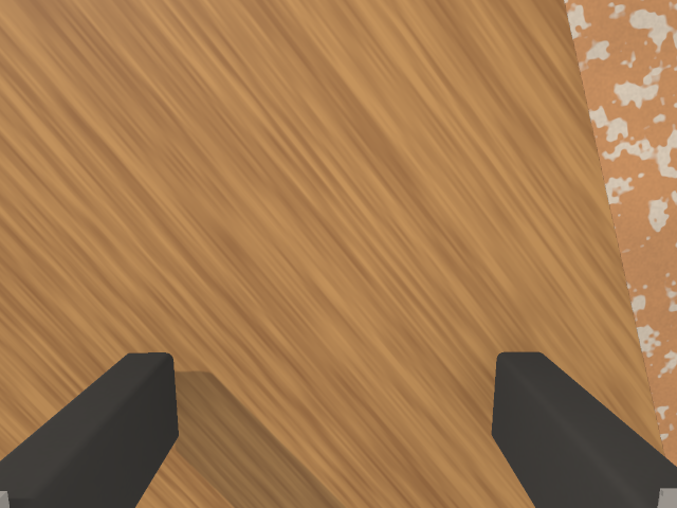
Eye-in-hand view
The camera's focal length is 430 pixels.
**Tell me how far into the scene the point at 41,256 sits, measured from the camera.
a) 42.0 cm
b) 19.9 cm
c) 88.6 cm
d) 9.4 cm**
d) 9.4 cm

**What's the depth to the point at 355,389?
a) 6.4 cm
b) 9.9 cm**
b) 9.9 cm

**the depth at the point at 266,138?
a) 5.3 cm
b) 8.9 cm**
b) 8.9 cm

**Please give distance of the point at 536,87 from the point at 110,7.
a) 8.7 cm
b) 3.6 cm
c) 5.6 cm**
a) 8.7 cm

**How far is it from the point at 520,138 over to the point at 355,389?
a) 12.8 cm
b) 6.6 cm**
b) 6.6 cm

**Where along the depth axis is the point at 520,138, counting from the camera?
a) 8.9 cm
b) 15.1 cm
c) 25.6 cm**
a) 8.9 cm

